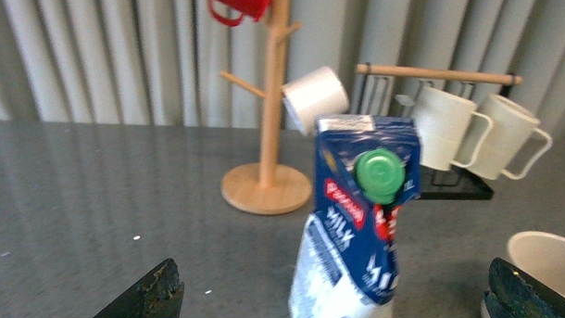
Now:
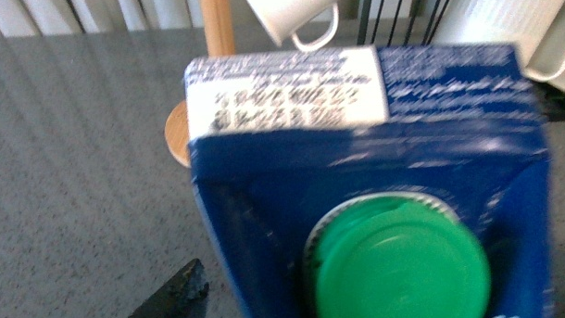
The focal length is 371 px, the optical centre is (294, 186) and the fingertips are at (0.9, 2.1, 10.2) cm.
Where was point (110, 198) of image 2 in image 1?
[186, 222]
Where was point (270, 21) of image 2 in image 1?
[302, 115]
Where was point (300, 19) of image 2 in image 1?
[319, 116]
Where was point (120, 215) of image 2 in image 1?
[194, 232]
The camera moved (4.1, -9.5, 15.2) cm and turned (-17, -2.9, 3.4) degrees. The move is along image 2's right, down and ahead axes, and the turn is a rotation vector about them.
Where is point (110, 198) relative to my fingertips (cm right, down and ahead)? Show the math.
Same point in image 1: (186, 222)
Lens distortion: small
With the camera's turn undone = (186, 222) rotated by (17, 2.9, -3.4) degrees = (204, 117)
Parallax in x = 204 − 110 = 94 px
Pixels from centre = 204 − 294 = -90 px
Depth = (focal length × move right − pixels from centre × move ahead) ÷ parallax = (371 × 4.1 − (-90) × 15.2) ÷ 94 = (1521.1 − (-1368)) ÷ 94 = 2889.1 ÷ 94 = 30.7 cm
Right of the camera = (x − centre x) × depth ÷ focal length = (110 − 294) × 30.7 ÷ 371 = -15.2 cm
Down from the camera = (y − centre y) × depth ÷ focal length = (198 − 186) × 30.7 ÷ 371 = 1.0 cm
From the fingertips = (right, down, depth) − fingertips = (-15.2, 1.0, 30.7) − (0.9, 2.1, 10.2) = (-16.1, -1.1, 20.5) cm
Between the fingers? no
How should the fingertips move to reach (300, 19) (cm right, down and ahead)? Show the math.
Same point in image 1: (319, 116)
Lens distortion: small
With the camera's turn undone = (319, 116) rotated by (17, 2.9, -3.4) degrees = (334, -11)
Parallax in x = 334 − 300 = 34 px
Pixels from centre = 334 − 294 = 40 px
Depth = (focal length × move right − pixels from centre × move ahead) ÷ parallax = (371 × 4.1 − 40 × 15.2) ÷ 34 = (1521.1 − 608) ÷ 34 = 913.1 ÷ 34 = 26.9 cm
Right of the camera = (x − centre x) × depth ÷ focal length = (300 − 294) × 26.9 ÷ 371 = 0.4 cm
Down from the camera = (y − centre y) × depth ÷ focal length = (19 − 186) × 26.9 ÷ 371 = -12.1 cm
From the fingertips = (right, down, depth) − fingertips = (0.4, -12.1, 26.9) − (0.9, 2.1, 10.2) = (-0.5, -14.2, 16.7) cm
Between the fingers? no
